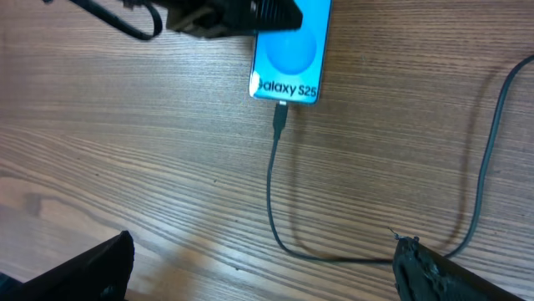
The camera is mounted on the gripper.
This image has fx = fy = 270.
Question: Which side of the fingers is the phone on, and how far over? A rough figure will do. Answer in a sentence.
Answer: Measured sideways from the fingers, the position of the phone is 23 millimeters right.

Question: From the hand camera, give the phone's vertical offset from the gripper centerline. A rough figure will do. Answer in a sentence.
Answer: In the tool frame, the up-or-down offset from the tool line to the phone is 49 millimeters up.

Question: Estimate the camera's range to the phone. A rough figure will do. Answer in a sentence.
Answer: The z-distance from the camera to the phone is 261 millimeters.

